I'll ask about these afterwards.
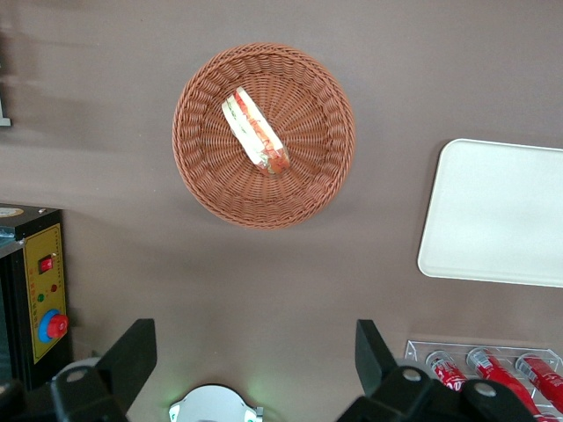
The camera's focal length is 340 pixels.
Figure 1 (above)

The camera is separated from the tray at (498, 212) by 640 millimeters.
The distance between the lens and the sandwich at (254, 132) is 502 millimeters.
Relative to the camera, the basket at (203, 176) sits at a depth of 590 millimeters.
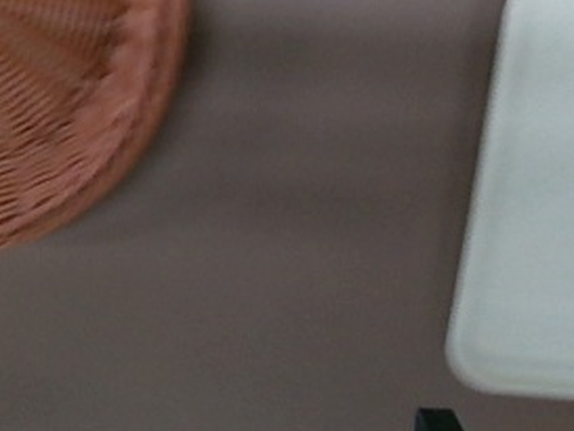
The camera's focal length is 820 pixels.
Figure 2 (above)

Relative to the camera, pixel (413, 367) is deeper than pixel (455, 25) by 84 millimeters.
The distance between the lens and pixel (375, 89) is 460 millimeters.
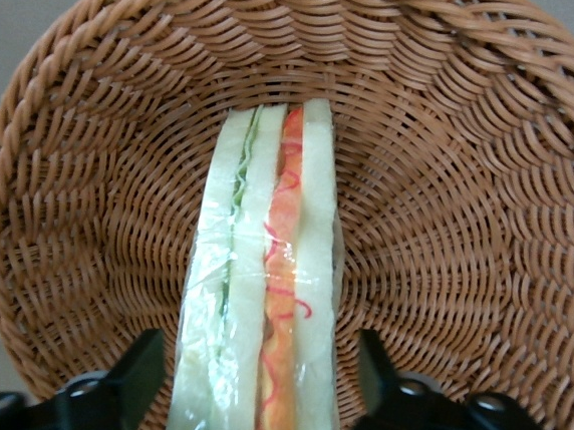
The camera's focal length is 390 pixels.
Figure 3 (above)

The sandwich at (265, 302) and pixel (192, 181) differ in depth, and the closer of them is the sandwich at (265, 302).
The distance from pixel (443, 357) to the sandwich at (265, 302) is 136 millimeters.
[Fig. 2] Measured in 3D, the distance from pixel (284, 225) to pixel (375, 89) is 98 millimeters.
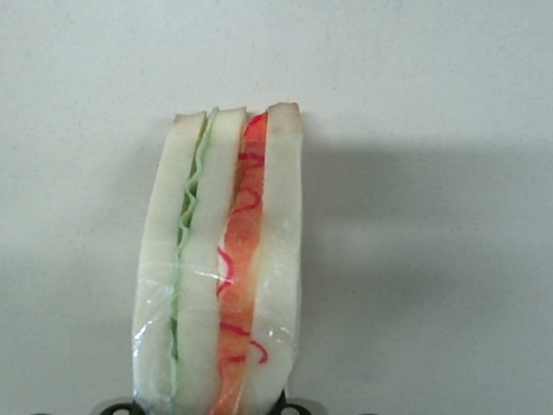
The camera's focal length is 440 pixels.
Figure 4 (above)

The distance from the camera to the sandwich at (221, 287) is 126 millimeters.
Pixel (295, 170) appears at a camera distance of 148 millimeters.
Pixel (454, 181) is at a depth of 189 millimeters.
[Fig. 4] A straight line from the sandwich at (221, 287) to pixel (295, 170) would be 47 millimeters long.
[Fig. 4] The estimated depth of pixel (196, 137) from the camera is 157 millimeters.
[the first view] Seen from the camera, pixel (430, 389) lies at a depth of 99 millimeters.
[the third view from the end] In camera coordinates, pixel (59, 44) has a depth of 439 millimeters.
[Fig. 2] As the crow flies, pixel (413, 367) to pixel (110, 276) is 199 millimeters.
